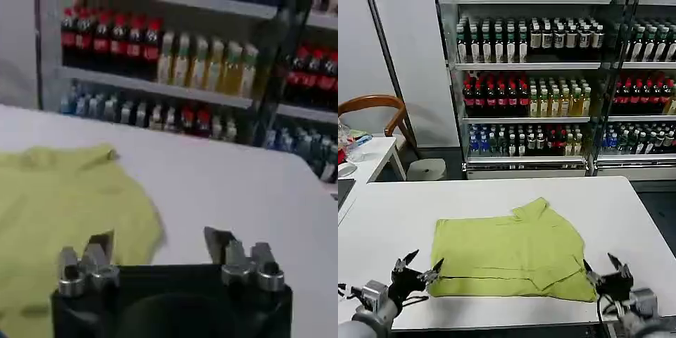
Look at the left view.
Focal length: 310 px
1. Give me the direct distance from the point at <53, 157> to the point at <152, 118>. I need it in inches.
Approximately 37.4 inches.
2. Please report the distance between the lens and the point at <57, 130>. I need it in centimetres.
Looks like 59.9 centimetres.
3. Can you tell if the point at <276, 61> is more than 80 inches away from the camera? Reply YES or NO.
NO
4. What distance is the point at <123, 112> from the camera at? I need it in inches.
55.7 inches, roughly.
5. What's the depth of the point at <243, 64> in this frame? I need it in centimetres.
Approximately 130.5 centimetres.
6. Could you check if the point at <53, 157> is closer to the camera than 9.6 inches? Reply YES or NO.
NO
